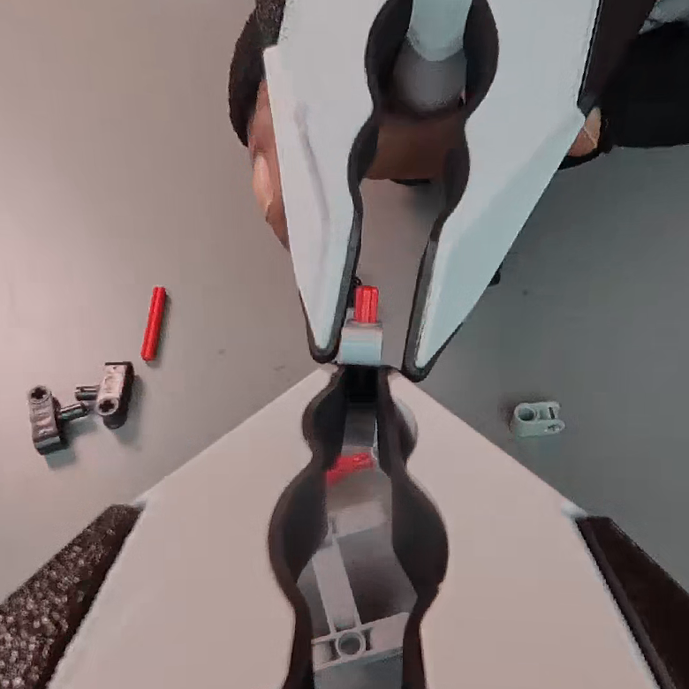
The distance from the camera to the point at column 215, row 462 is 10.4 centimetres.
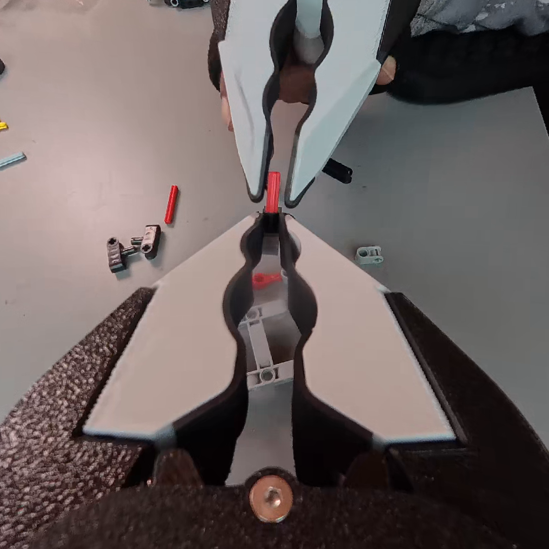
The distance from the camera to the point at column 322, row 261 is 10.7 centimetres.
